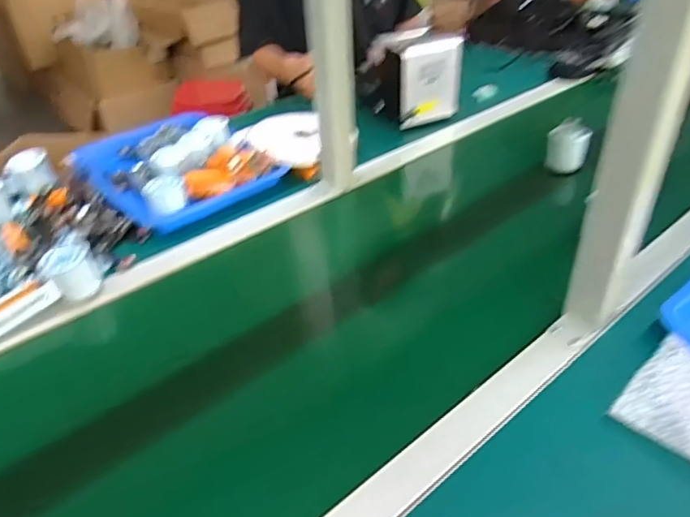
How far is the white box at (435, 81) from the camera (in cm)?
101.1
